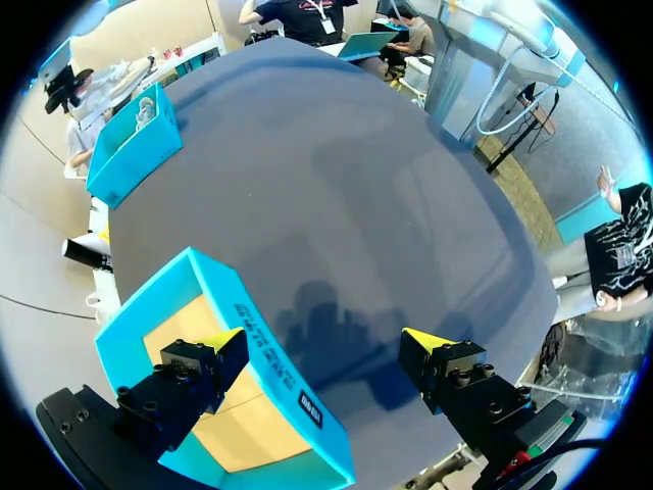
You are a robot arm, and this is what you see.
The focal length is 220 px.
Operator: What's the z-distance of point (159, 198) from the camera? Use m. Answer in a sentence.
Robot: From the lens, point (159, 198) is about 0.415 m away.
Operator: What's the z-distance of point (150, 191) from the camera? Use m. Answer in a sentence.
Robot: From the lens, point (150, 191) is about 0.423 m away.
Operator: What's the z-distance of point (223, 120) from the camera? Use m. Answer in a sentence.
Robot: From the lens, point (223, 120) is about 0.483 m away.
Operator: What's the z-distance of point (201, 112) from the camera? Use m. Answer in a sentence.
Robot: From the lens, point (201, 112) is about 0.505 m away.
